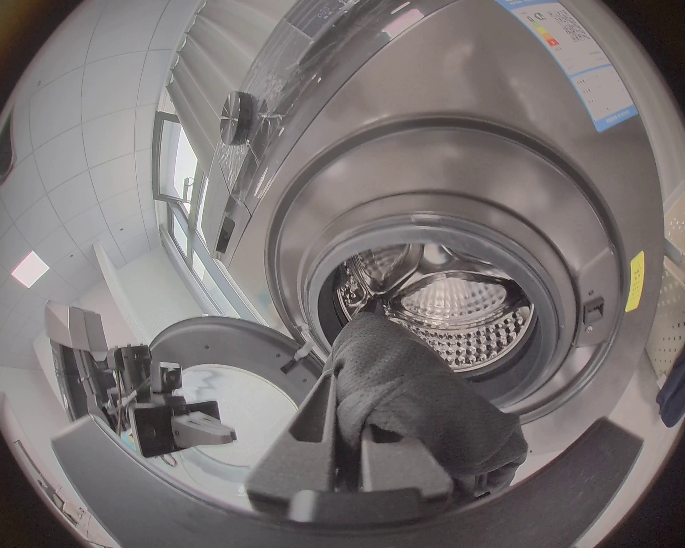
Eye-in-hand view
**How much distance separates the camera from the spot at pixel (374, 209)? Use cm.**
About 15.2cm.

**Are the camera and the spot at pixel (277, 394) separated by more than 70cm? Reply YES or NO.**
NO.

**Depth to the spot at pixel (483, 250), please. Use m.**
About 0.115m.

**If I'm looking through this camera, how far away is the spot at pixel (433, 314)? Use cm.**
About 51.0cm.

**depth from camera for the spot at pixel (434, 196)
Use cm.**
About 12.2cm.

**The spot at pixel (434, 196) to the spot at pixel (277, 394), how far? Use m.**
About 0.377m.

